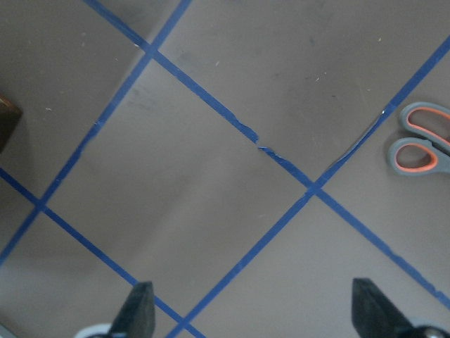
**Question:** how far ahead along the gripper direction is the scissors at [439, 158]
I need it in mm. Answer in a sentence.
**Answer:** Along where the gripper points, the separation between its tips and the scissors at [439, 158] is 184 mm.

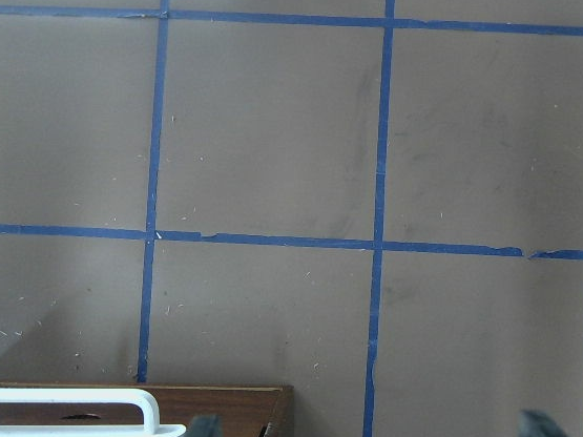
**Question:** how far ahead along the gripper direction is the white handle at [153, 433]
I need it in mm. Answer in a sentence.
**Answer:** Along where the gripper points, the separation between its tips and the white handle at [153, 433] is 212 mm.

